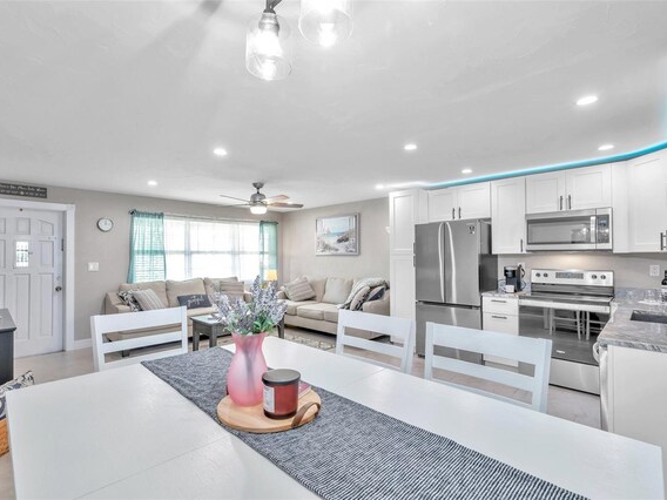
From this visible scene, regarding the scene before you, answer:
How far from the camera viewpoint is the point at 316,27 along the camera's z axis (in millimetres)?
1063

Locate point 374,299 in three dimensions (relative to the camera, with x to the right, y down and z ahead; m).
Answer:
(0.59, 0.73, 5.26)

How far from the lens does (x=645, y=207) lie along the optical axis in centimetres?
326

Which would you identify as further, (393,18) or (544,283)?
(544,283)

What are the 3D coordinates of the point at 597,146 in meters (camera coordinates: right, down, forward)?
(2.27, -0.90, 3.13)

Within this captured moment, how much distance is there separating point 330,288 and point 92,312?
12.0 ft

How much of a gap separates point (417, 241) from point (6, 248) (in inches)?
206

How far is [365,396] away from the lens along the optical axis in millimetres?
1330

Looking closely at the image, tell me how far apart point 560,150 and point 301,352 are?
297 cm

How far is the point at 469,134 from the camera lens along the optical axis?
2.83m

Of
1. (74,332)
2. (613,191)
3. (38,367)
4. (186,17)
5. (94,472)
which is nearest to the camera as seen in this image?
(94,472)

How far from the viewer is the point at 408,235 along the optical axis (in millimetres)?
4849

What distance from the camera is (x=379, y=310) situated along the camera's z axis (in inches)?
201

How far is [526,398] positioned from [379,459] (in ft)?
9.69

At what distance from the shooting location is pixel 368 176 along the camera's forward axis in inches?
168

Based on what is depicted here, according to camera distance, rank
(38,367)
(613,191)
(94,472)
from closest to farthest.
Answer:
(94,472) → (613,191) → (38,367)

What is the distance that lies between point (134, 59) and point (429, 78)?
1509mm

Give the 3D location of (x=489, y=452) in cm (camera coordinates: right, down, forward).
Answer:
(41, 54, 95)

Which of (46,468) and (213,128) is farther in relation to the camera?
(213,128)

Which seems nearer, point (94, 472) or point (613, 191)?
point (94, 472)

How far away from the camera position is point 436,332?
167 cm

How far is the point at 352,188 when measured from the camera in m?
5.00

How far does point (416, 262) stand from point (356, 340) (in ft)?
9.37
